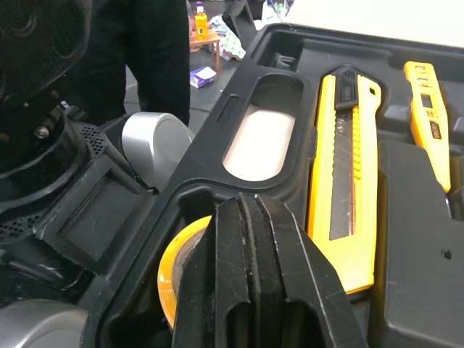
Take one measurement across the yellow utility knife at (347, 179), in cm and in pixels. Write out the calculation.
Real span ≈ 2.8 cm
Edge pixels: (311, 178), (377, 181)
Span in pixels = √((377 - 311)² + (181 - 178)²) = 66 px
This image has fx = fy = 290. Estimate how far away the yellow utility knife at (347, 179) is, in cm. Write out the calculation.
Distance from the camera = focal length × real span / span in pixels = 290 × 2.8 / 66 = 12.3 cm
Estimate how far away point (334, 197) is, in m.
0.122
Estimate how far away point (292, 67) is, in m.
0.222
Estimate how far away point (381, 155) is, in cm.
13.0
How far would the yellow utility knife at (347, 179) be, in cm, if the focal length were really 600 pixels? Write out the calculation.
Distance from the camera = focal length × real span / span in pixels = 600 × 2.8 / 66 = 25.5 cm
